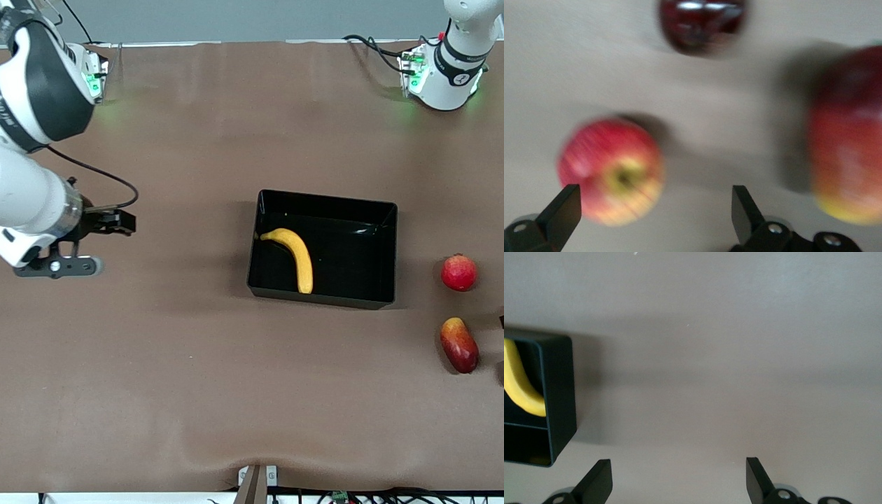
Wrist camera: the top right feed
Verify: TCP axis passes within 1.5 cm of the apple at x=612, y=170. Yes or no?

No

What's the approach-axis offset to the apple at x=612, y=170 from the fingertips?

The along-axis distance from the fingertips to the apple at x=612, y=170 works out to 0.6 in.

